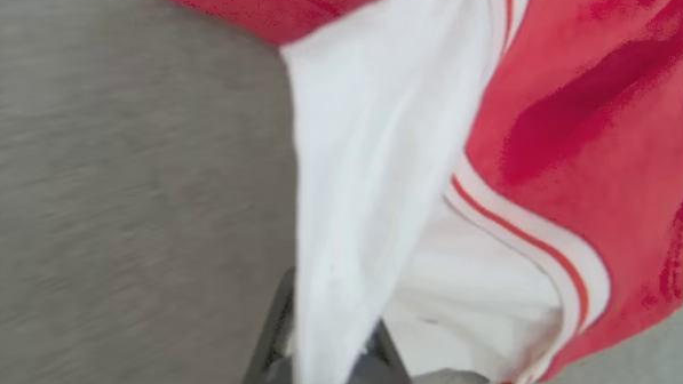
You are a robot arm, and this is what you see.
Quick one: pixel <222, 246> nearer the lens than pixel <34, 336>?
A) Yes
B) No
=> B
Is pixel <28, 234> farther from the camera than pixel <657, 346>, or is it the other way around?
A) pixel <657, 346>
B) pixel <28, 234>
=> A
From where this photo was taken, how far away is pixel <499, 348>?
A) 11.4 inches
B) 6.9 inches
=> B
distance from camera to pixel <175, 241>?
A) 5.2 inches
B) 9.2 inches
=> A
